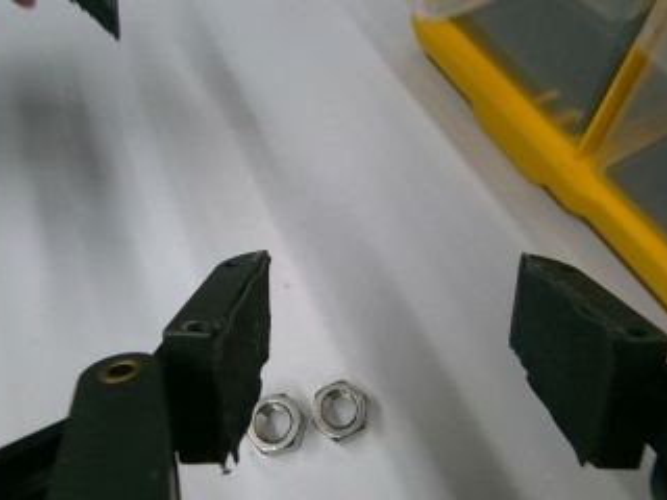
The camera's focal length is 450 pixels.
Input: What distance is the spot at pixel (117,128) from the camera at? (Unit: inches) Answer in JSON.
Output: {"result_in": 11.2}
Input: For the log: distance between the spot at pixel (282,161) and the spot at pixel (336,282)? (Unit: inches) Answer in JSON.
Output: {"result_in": 3.2}
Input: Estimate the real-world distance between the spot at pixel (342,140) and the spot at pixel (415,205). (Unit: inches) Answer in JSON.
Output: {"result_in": 2.4}
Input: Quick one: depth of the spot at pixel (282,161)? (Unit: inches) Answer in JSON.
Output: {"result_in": 10.1}
